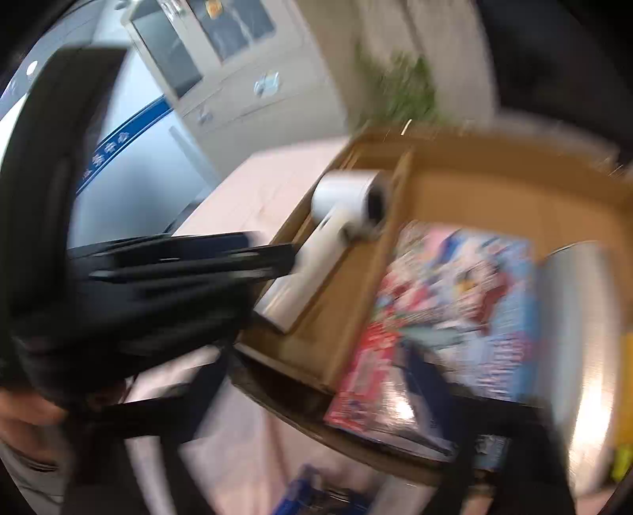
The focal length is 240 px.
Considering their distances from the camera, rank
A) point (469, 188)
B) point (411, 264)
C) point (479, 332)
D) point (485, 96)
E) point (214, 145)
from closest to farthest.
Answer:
1. point (479, 332)
2. point (411, 264)
3. point (469, 188)
4. point (485, 96)
5. point (214, 145)

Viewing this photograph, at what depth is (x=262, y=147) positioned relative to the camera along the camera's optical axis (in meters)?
0.85

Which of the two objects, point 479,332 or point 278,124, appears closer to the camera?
point 479,332

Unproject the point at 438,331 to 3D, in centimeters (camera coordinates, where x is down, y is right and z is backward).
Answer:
(3.4, 7.2, -12.9)

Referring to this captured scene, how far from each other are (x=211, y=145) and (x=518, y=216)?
1.21m

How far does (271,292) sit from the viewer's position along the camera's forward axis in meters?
0.16

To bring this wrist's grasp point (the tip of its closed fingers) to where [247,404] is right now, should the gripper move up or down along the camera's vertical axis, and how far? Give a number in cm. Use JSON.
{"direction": "down", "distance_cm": 8.4}

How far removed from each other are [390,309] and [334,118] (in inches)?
26.25

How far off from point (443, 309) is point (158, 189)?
1467mm

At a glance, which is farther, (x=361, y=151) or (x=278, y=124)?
(x=278, y=124)

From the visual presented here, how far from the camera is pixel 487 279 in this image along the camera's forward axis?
132 mm

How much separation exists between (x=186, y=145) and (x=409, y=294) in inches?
53.83

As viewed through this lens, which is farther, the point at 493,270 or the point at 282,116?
the point at 282,116

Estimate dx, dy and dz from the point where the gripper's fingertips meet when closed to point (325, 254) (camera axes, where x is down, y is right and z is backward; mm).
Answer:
(-51, 6, -48)

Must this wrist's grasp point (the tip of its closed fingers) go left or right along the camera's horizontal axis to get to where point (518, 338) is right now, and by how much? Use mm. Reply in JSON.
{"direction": "right", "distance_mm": 120}

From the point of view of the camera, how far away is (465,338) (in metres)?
0.12

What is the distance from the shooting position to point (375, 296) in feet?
0.50

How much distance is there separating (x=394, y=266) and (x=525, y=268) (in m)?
0.10

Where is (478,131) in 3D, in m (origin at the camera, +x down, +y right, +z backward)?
(-0.172, 0.195, -0.208)

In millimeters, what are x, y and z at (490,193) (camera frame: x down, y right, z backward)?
(-96, 208, -226)

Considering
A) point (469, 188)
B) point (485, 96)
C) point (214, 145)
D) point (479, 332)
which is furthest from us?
point (214, 145)

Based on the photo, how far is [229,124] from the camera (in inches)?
32.10

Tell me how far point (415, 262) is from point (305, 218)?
10.2 cm

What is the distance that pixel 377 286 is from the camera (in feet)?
0.51

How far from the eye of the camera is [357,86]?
0.59 metres

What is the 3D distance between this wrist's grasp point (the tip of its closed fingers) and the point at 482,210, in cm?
23.1

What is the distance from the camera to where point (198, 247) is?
9.5 cm
